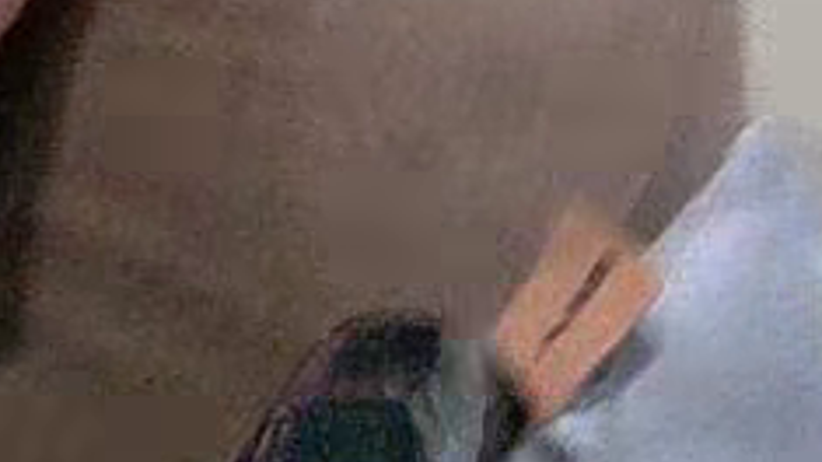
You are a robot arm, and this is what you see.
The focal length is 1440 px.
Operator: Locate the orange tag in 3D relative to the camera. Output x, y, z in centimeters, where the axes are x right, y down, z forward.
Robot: 0.7, 1.6, 35.5
